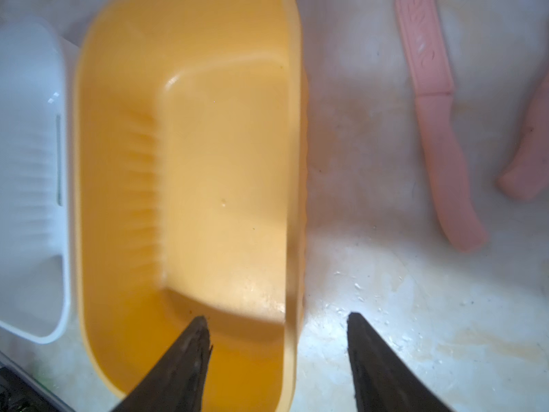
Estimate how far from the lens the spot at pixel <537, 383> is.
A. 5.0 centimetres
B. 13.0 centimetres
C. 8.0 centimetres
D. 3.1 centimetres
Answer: B
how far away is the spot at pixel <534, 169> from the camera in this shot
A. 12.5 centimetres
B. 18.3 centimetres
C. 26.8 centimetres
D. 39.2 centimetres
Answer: A
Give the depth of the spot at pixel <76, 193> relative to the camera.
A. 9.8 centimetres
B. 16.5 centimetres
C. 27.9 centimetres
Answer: B
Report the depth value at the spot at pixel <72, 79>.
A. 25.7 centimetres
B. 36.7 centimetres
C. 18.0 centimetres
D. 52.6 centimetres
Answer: C
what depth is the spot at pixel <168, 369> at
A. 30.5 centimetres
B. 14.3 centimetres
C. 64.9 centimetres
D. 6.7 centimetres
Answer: D
